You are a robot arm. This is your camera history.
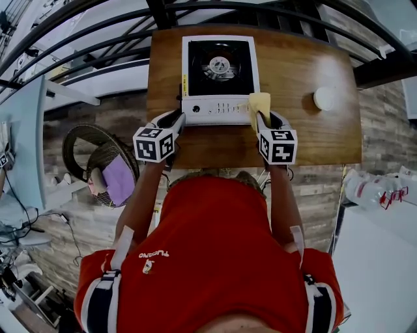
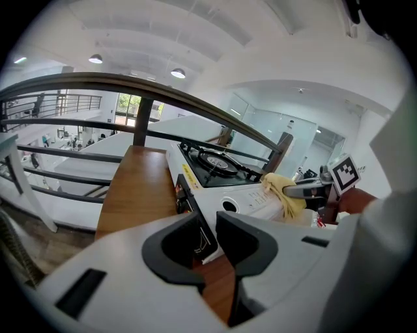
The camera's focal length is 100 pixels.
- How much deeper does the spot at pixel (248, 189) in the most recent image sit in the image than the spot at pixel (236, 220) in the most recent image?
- 0.129 m
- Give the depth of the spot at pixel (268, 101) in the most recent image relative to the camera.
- 3.114 m
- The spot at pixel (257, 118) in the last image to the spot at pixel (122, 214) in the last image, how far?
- 4.771 m
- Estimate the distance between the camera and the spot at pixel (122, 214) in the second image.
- 0.132 m
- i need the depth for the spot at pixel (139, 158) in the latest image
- 0.300 m
